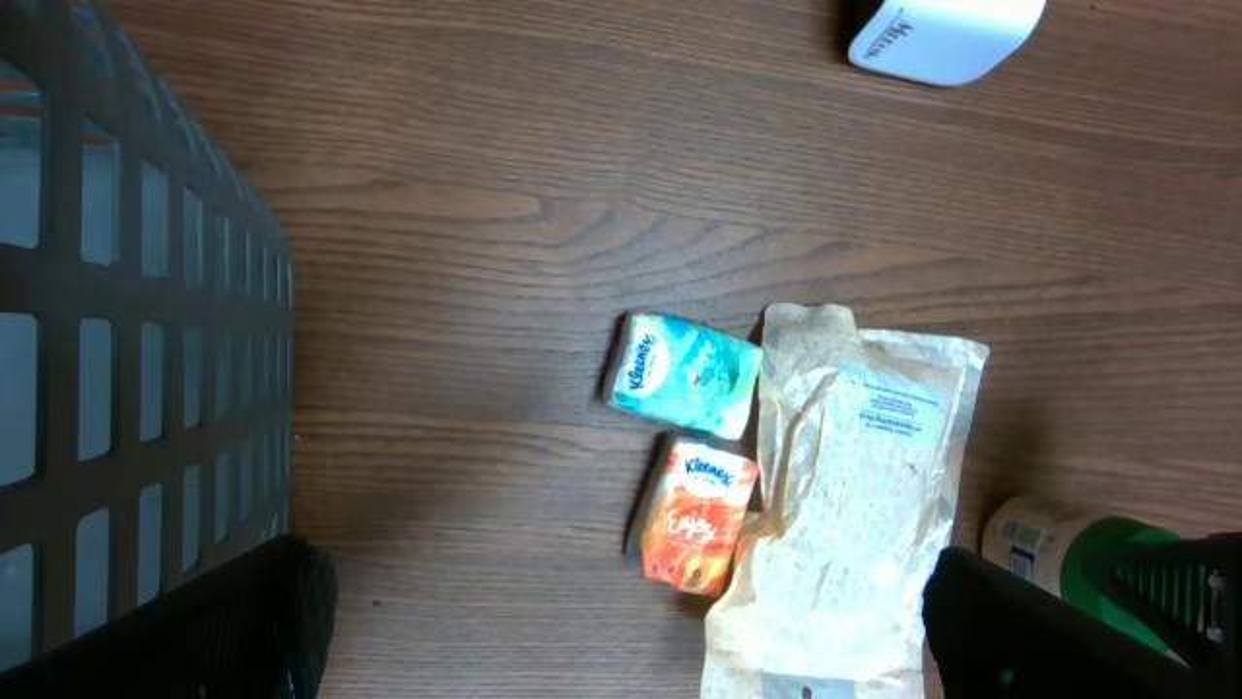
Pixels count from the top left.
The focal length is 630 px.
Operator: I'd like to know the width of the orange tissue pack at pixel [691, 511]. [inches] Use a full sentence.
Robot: To fit around the orange tissue pack at pixel [691, 511], the fingers should spread 2.2 inches.
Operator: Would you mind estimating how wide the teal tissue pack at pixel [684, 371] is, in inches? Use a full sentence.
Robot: The teal tissue pack at pixel [684, 371] has a width of 2.1 inches.
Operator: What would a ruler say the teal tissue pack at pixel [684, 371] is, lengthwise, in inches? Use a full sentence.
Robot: The length of the teal tissue pack at pixel [684, 371] is about 3.0 inches.
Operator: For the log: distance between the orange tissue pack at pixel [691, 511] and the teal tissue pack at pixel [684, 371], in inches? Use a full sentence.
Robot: The estimated distance from the teal tissue pack at pixel [684, 371] to the orange tissue pack at pixel [691, 511] is 2.9 inches.
